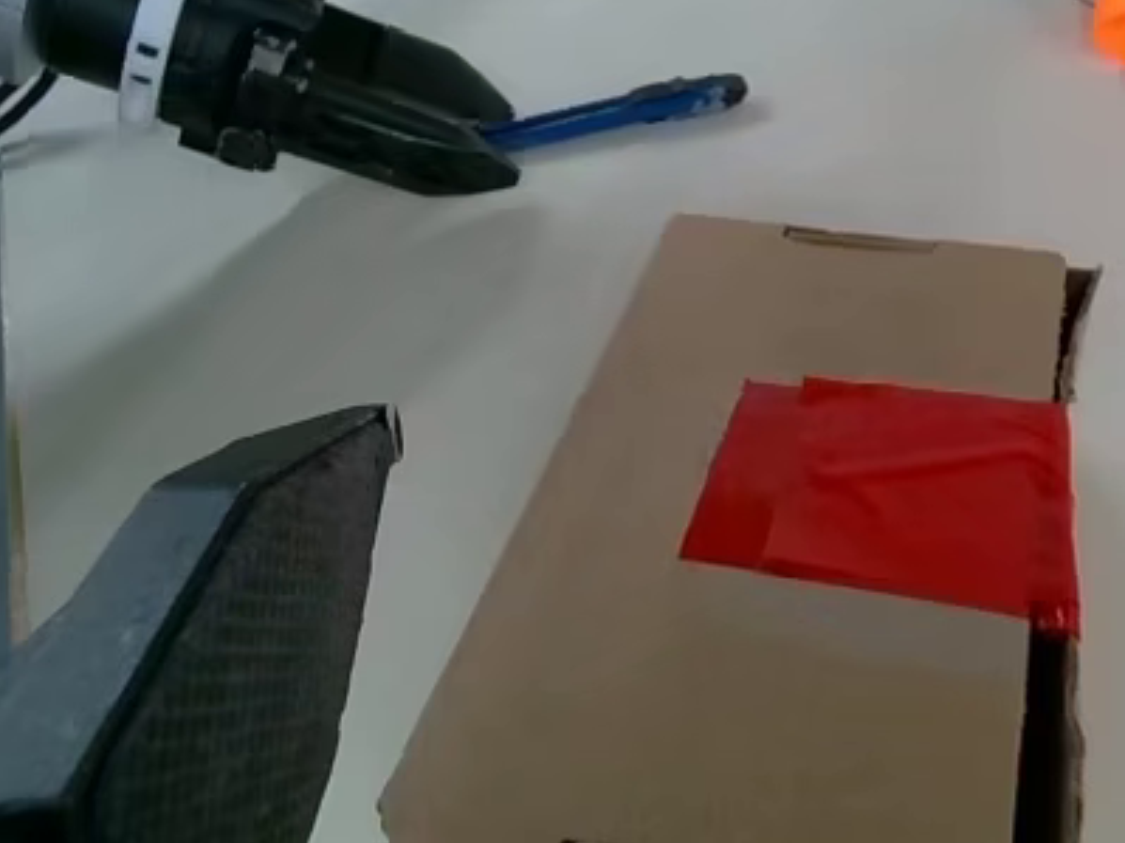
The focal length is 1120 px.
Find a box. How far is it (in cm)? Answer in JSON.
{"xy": [697, 790], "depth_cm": 15.2}
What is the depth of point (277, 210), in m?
0.36
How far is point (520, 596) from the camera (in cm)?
18.2
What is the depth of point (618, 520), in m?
0.19
